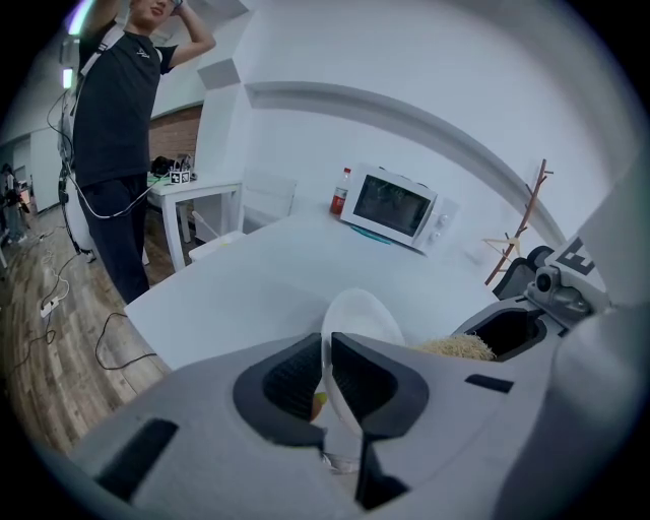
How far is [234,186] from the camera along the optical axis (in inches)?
33.58

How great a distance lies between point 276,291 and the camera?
22.0cm

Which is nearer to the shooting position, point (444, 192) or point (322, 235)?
point (322, 235)

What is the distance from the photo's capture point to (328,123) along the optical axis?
81.1cm

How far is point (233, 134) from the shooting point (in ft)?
2.724

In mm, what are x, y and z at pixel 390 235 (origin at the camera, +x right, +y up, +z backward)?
(264, 99, -591)

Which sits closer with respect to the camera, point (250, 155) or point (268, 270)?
point (268, 270)

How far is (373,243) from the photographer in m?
0.534

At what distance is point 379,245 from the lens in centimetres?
53.6

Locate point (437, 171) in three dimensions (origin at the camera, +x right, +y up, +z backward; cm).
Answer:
(72.4, 57.4, -78.3)

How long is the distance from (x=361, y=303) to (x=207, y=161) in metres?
1.485

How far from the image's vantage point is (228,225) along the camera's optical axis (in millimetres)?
1165

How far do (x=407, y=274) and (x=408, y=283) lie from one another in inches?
1.94

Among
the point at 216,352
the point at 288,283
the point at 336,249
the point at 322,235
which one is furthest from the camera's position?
the point at 322,235

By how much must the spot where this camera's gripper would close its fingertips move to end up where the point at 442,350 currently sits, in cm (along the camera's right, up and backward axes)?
(8.8, -2.2, 1.4)

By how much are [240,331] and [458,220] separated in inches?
51.53

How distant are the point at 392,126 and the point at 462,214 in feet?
2.497

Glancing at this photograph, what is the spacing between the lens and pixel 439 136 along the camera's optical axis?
0.687 metres

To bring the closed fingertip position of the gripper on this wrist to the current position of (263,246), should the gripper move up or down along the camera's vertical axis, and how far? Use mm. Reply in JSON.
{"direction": "up", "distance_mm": 82}

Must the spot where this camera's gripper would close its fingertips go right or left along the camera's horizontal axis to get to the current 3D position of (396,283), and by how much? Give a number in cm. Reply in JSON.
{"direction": "right", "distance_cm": 16.1}

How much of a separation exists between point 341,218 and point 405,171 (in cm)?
63.7

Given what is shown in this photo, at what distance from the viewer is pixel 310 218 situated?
0.562 metres

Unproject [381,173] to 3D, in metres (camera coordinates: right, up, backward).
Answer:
(0.206, 0.319, -0.504)

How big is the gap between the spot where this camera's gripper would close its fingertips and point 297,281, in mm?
154

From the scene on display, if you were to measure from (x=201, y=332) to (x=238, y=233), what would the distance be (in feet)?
3.116

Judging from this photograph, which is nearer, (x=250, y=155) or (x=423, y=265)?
(x=423, y=265)

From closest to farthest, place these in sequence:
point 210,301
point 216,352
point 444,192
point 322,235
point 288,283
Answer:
point 216,352 < point 210,301 < point 288,283 < point 322,235 < point 444,192
